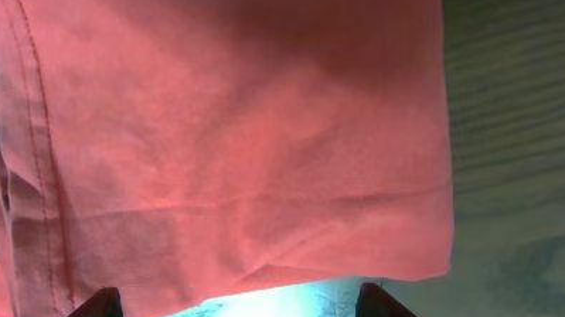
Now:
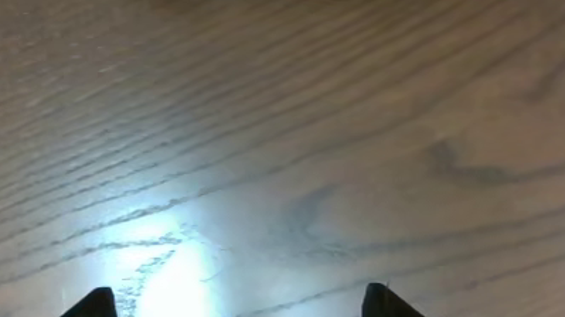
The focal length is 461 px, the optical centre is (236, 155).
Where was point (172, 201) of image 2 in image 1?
hidden
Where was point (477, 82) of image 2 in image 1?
out of view
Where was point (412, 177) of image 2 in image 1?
out of view
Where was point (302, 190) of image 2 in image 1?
[542, 234]
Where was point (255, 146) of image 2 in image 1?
[506, 182]
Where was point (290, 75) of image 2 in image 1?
[559, 118]
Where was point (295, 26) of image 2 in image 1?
out of view
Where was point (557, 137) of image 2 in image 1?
out of view
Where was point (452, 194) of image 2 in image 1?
out of view
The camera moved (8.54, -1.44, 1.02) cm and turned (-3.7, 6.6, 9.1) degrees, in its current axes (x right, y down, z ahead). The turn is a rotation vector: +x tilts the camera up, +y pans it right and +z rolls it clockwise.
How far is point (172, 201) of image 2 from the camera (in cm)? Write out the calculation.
Match in image 1: hidden, so can't triangulate
Depth: about 20.5 cm
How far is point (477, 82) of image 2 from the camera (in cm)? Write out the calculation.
Match in image 1: out of view, so can't triangulate
Depth: about 20.1 cm
